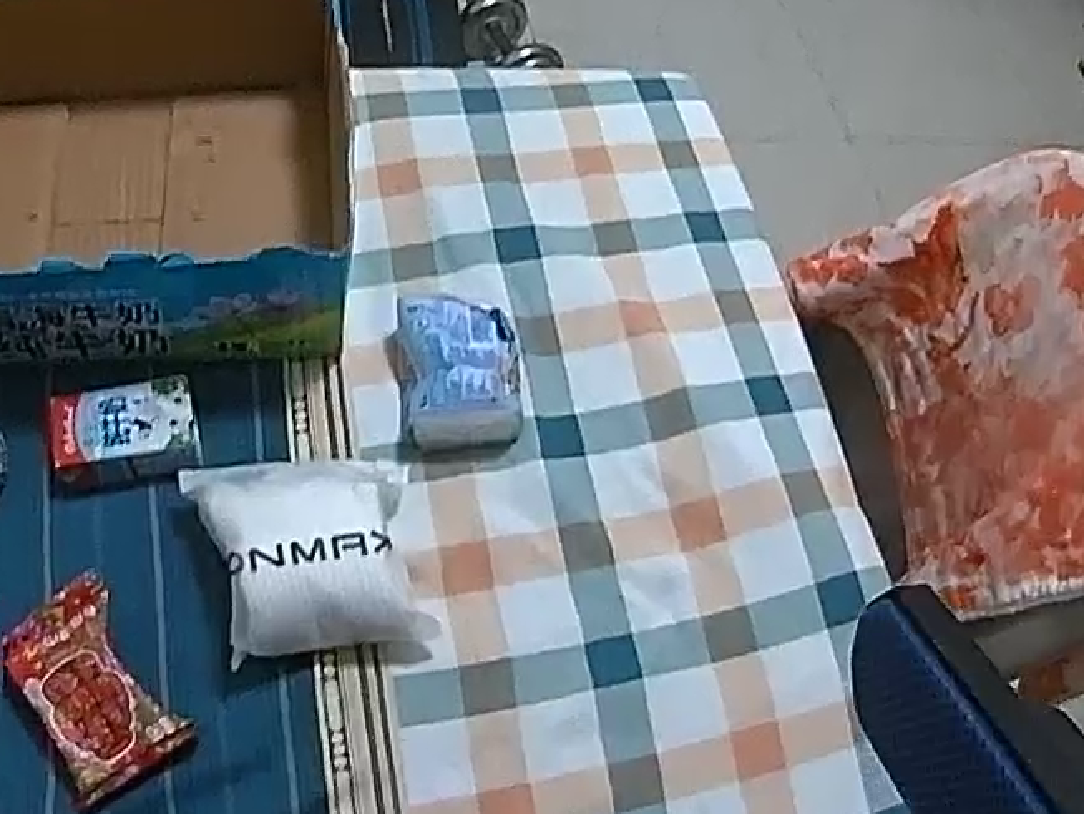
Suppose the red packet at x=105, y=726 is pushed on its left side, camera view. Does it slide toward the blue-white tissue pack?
yes
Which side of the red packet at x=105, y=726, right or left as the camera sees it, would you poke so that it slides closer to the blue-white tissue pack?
left
